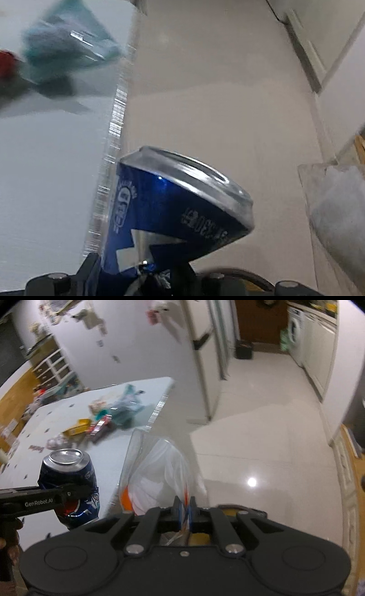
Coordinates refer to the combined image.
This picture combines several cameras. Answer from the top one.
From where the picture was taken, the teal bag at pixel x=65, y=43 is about 0.31m away.
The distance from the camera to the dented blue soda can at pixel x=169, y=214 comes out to 0.09m.
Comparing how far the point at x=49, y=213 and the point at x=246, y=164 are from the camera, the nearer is the point at x=49, y=213.
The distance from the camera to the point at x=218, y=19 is 2.15m.
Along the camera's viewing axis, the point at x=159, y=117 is 1.41m out.
